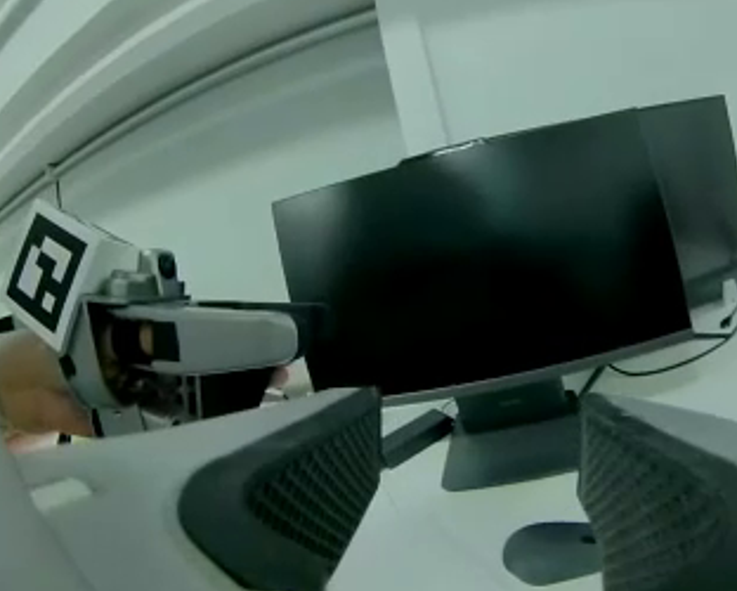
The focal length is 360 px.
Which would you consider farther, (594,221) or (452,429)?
(452,429)

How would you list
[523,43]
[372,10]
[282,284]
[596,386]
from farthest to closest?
[282,284] → [372,10] → [523,43] → [596,386]

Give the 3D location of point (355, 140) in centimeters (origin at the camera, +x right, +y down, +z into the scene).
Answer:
(-5.5, -45.2, 101.4)

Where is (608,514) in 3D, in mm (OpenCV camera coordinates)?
(55, 59, 73)

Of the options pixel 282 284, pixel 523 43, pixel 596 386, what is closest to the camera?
pixel 596 386

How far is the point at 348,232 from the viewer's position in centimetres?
50.5

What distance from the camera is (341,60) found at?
0.97 metres

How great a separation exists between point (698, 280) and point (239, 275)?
130.6 centimetres

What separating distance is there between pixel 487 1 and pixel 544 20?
5.84 inches

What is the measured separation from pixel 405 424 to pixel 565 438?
0.909ft

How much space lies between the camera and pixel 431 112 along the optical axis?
0.72 m

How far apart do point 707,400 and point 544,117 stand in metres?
0.65

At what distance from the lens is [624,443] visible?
64mm

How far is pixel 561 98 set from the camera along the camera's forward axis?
630mm

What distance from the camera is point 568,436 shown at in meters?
0.46

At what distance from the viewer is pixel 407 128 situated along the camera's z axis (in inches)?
29.44

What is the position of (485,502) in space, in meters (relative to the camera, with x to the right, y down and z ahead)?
(0.133, 0.273, 0.428)

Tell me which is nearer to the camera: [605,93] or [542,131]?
[542,131]

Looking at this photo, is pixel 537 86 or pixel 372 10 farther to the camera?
pixel 372 10

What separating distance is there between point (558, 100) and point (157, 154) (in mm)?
1402

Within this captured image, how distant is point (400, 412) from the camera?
71.9cm

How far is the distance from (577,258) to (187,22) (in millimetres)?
1256

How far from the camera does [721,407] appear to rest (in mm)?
342
